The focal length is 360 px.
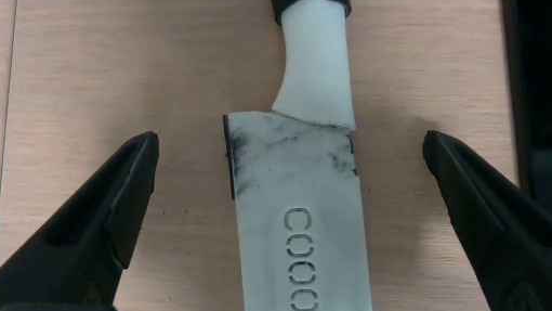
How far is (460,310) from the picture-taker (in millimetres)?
119

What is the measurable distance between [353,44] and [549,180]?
0.081m

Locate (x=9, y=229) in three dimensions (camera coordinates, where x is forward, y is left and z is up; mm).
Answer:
(124, 97, -27)

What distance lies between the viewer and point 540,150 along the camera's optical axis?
123mm

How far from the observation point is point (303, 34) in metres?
0.118

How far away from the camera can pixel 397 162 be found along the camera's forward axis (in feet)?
0.408

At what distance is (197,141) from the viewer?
0.414 feet

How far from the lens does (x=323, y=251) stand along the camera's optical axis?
0.367ft

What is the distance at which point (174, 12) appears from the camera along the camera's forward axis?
0.131 m

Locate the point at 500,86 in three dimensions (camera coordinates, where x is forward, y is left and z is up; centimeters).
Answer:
(12.7, -8.1, 2.5)

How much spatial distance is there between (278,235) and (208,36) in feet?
0.253

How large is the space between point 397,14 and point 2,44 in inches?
5.98

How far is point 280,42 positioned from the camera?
12.9 centimetres

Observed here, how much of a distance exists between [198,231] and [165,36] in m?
0.074

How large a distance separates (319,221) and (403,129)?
4.5 centimetres

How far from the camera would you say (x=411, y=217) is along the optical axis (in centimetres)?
12.2

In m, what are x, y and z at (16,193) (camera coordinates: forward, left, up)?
(0.126, 0.096, -0.014)

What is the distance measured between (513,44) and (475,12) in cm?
1.8
